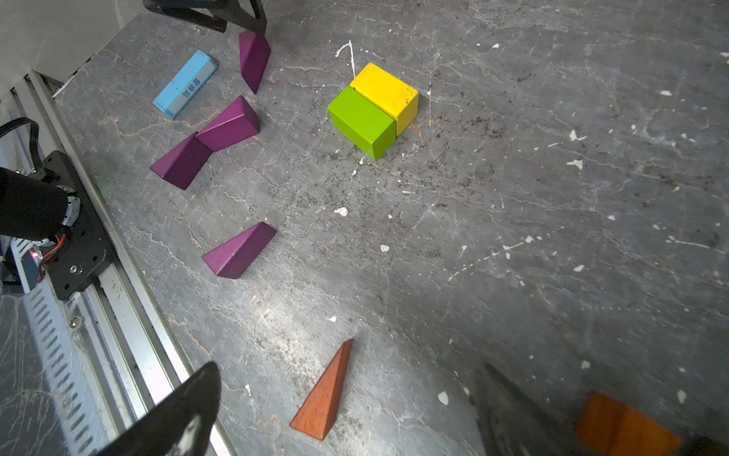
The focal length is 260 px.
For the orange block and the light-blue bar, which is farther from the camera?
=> light-blue bar
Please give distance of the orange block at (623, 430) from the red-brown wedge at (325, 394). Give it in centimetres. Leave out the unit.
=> 17.0
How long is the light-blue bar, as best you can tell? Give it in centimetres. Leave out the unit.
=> 8.6
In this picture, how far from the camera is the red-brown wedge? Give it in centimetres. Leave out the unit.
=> 17.5
